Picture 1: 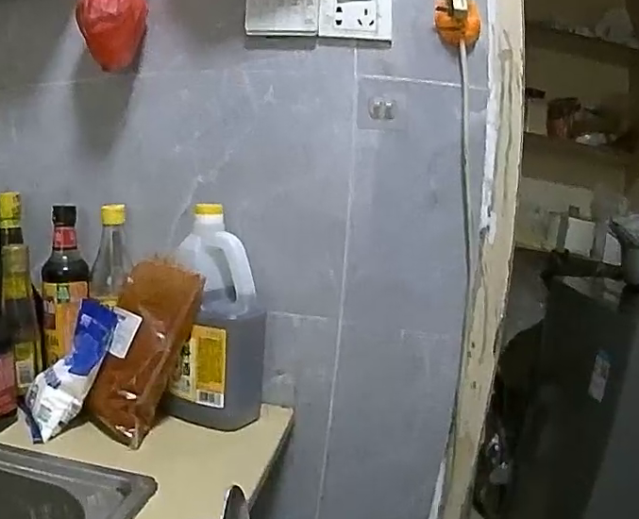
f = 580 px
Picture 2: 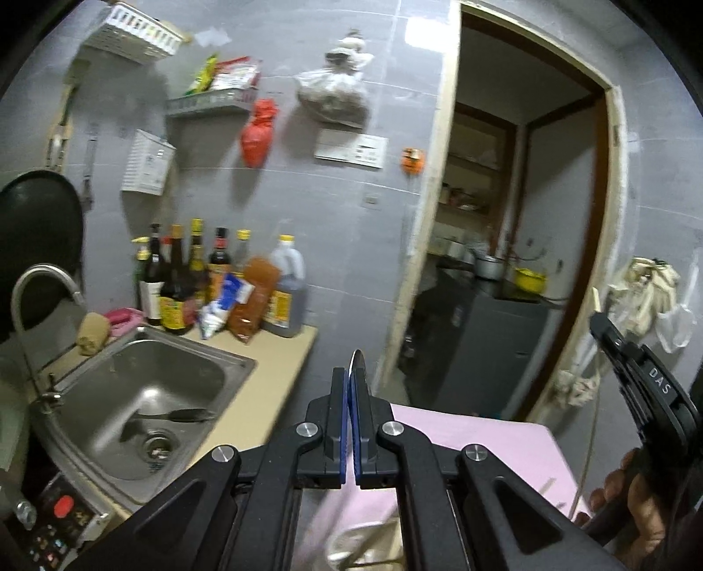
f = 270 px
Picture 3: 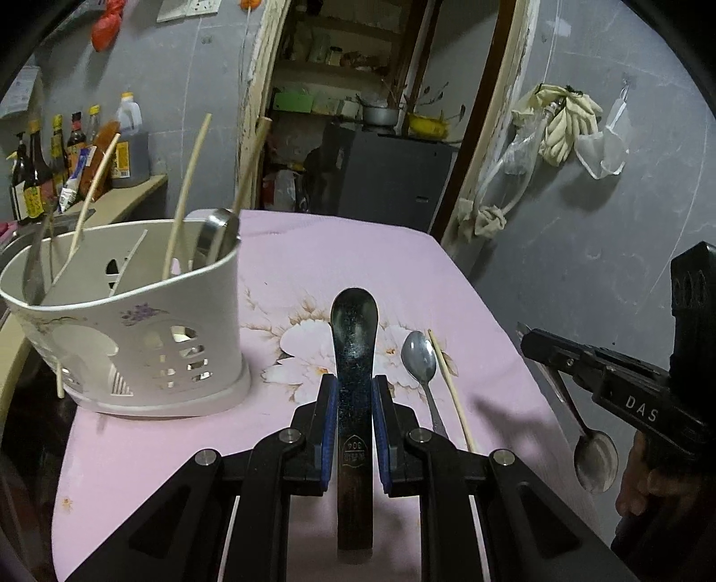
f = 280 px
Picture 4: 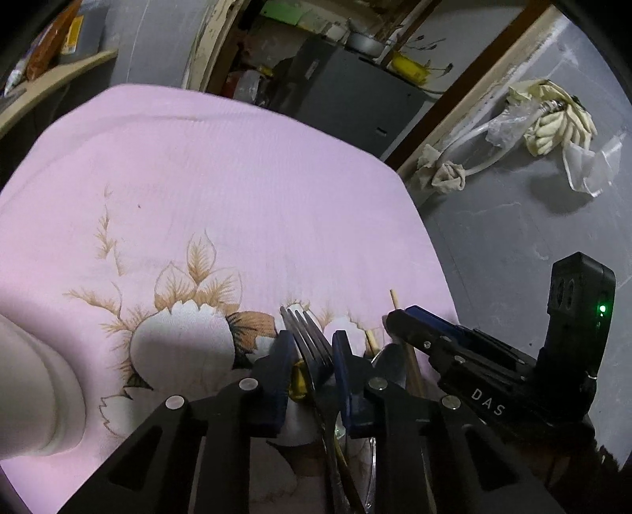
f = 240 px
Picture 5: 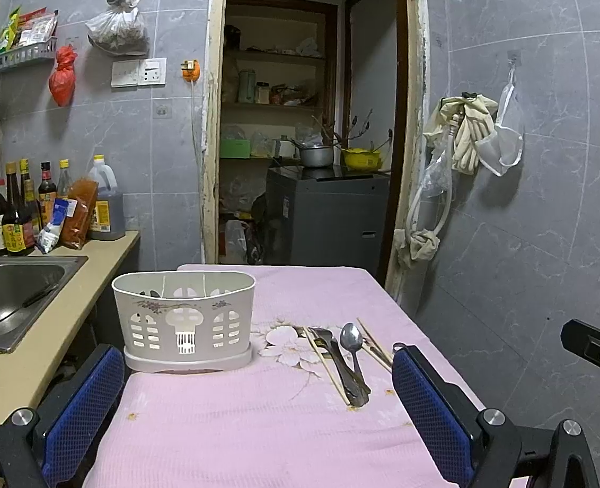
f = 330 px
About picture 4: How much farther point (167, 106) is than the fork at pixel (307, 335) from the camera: 37 mm.
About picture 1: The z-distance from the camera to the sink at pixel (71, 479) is 485 mm.
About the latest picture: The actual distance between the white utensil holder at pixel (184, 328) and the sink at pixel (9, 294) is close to 681 mm.
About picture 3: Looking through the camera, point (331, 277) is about 333 mm away.
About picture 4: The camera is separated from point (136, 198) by 118 mm.
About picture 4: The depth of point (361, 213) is 228 mm.
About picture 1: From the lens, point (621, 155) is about 1815 mm away.
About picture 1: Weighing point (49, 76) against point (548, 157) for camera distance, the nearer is point (49, 76).
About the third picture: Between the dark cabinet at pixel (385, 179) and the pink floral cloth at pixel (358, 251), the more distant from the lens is the dark cabinet.
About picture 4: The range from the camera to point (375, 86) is 723 mm.
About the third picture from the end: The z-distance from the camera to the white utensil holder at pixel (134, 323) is 101 mm.
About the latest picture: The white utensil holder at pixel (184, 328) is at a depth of 378 mm.
